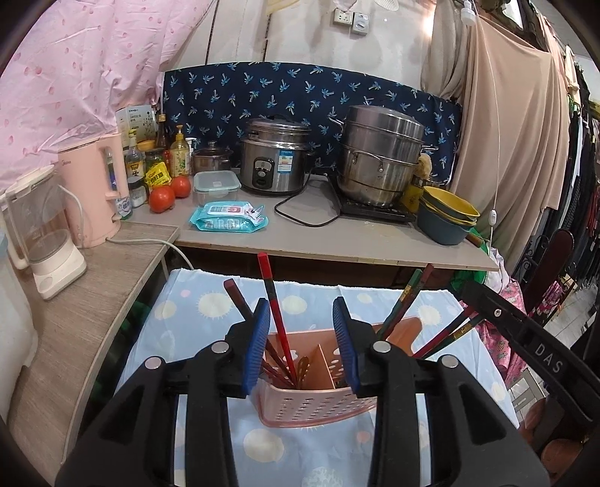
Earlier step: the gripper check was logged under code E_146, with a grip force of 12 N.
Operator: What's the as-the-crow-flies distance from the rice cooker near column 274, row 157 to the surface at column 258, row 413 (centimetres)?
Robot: I get 68.8cm.
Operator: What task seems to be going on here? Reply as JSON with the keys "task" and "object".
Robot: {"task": "sorting utensils", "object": "chopsticks"}
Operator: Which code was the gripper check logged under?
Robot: The gripper check was logged under code E_146.
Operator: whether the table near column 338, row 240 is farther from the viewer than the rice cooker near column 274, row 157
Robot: No
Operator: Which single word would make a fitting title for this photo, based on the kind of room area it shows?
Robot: Kitchen
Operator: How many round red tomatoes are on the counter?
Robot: There are two tomatoes on the counter.
